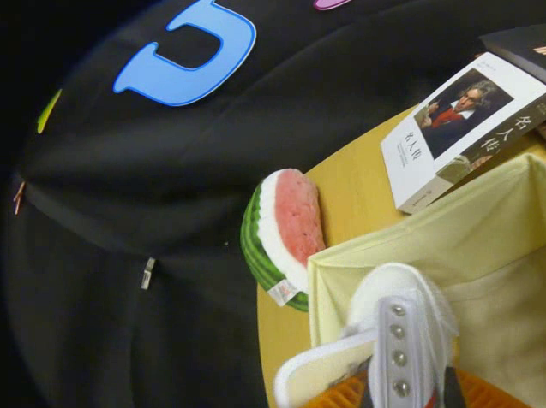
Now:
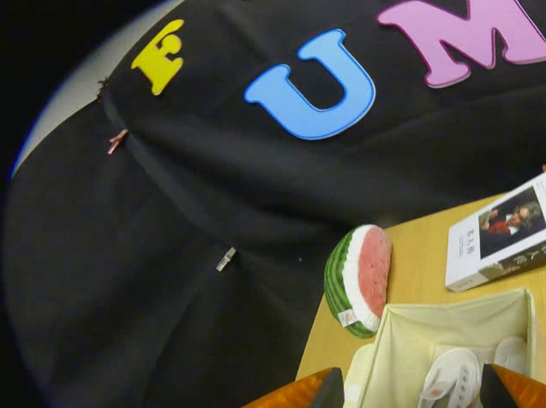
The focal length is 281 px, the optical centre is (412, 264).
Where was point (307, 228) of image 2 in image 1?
[217, 205]
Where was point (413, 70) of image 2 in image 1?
[299, 0]
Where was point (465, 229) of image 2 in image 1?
[402, 135]
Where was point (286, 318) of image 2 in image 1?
[236, 315]
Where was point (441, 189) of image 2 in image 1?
[354, 112]
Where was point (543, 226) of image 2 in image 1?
[506, 99]
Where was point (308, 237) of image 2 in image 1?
[222, 215]
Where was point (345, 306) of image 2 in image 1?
[276, 277]
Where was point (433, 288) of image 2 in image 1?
[380, 216]
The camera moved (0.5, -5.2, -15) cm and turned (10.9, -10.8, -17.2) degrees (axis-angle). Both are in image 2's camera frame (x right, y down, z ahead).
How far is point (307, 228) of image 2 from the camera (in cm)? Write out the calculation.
Same point in image 1: (217, 205)
Lens distortion: too large to triangulate
Depth by eye ≈ 87.7 cm
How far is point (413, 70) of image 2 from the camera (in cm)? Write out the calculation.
Same point in image 1: (299, 0)
Lens distortion: too large to triangulate
Depth by eye ≈ 50.1 cm
